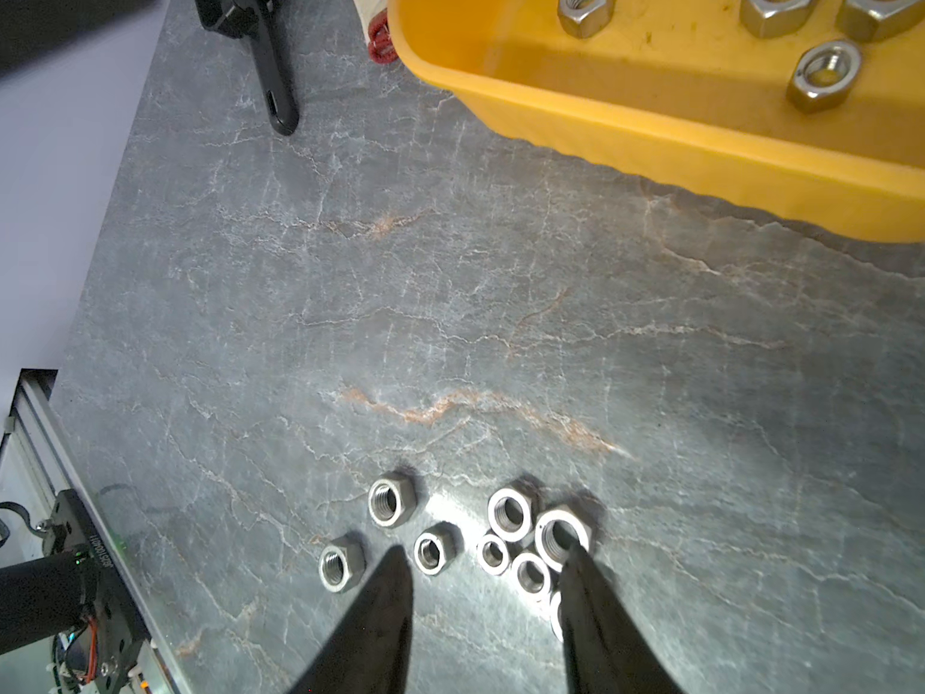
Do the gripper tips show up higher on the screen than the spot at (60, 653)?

Yes.

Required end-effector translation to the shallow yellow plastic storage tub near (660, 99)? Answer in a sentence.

It needs 0.076 meters to the right, 0.098 meters up and 0.137 meters forward.

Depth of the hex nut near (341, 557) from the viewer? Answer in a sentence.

Its depth is about 0.223 meters.

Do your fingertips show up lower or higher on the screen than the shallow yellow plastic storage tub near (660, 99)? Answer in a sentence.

In the frame, the fingertips appear lower than the shallow yellow plastic storage tub near (660, 99).

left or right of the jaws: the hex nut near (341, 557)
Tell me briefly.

Easy: left.

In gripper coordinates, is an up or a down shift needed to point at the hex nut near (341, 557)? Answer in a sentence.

In the end effector's frame, the vertical direction toward the hex nut near (341, 557) is down.

